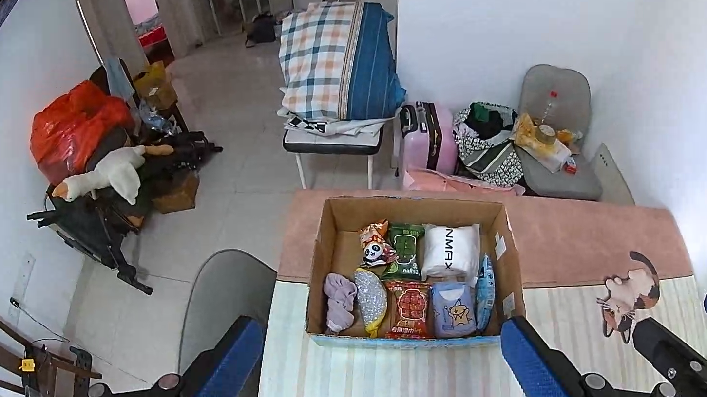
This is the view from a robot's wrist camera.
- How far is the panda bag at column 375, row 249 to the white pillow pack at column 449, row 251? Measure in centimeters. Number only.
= 13.4
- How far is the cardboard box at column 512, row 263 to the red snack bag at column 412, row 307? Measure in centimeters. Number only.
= 19.0
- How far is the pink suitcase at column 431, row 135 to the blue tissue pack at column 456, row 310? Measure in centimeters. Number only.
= 83.0
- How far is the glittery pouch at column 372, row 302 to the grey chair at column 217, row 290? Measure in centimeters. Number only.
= 27.1
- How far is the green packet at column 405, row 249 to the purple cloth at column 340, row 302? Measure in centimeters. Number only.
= 15.3
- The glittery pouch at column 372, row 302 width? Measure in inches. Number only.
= 2.0
